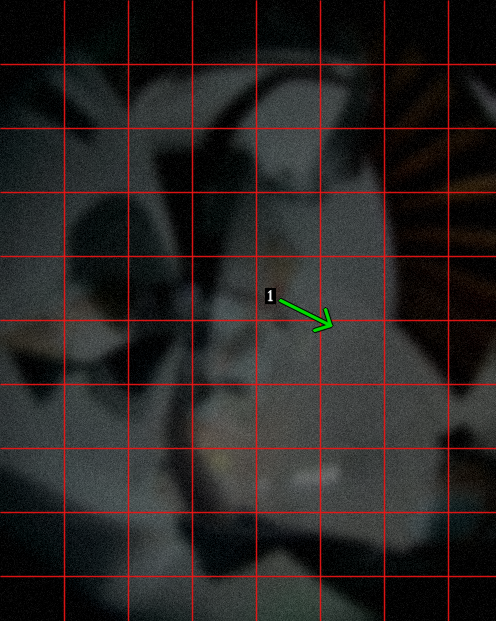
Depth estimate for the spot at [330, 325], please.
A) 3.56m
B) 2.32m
A
